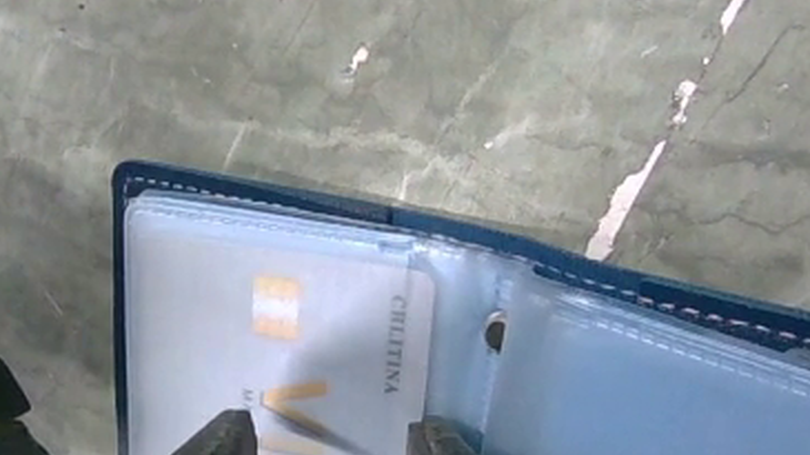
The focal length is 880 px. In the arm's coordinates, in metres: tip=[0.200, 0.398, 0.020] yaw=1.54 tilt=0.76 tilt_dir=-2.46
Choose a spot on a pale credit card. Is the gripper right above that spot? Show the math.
Pale credit card: at (296, 329)
Where the gripper would land: (359, 414)
Offset right in the picture ≈ -0.012 m
Offset up in the picture ≈ 0.015 m
Picture right, in the arm's axes = (cos(yaw), sin(yaw)) = (cos(1.54), sin(1.54)) = (0.031, 1.000)
Picture up, in the arm's axes = (-sin(yaw), cos(yaw)) = (-1.000, 0.031)
Move = offset right × picture right + offset up × picture up = -0.012 × (0.031, 1.000) + 0.015 × (-1.000, 0.031) = (-0.015, -0.012) m
New position = tip + move = (0.200, 0.398) + (-0.015, -0.012) = (0.185, 0.386) m
Distance to move = √((-0.015)² + (-0.012)²) = 0.019 m
Lined up (within 0.02 m)? 0.019 < 0.02, so yes
